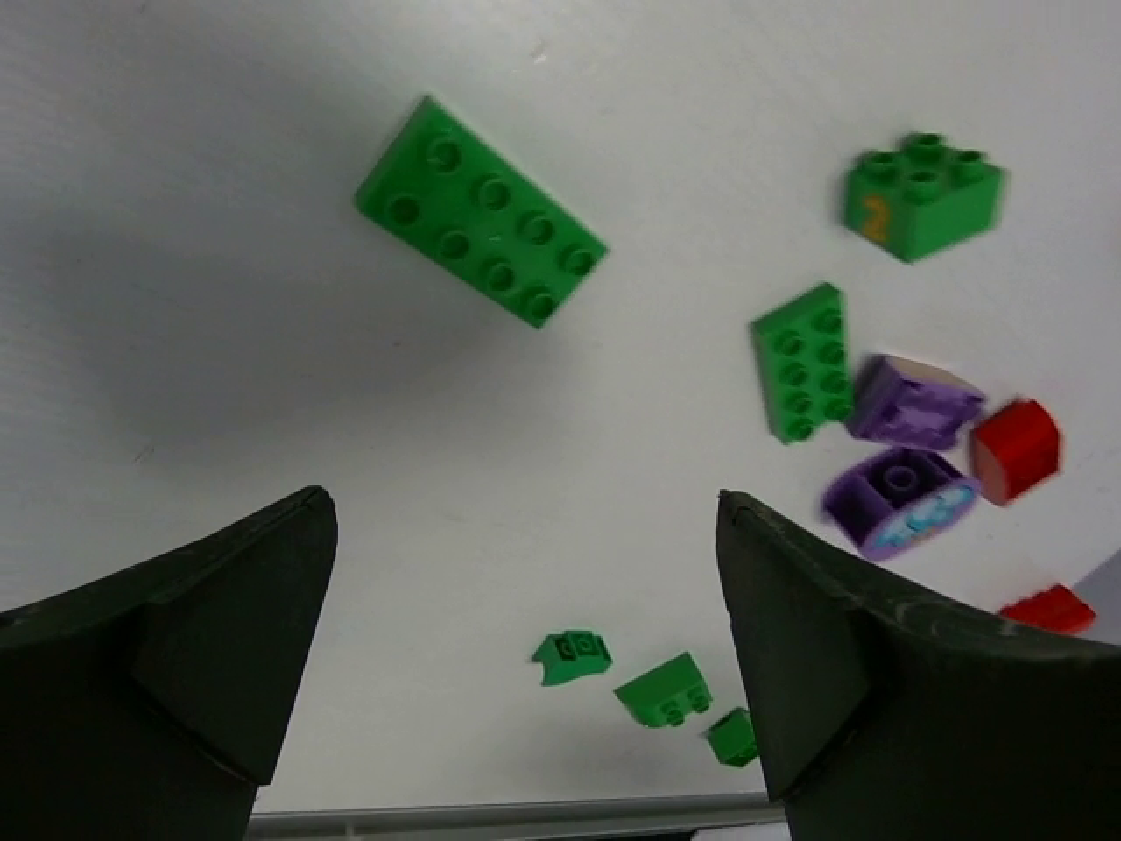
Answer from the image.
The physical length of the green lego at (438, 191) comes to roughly 64 millimeters.
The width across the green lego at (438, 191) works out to 30 millimeters.
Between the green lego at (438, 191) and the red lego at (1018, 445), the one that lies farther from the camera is the red lego.
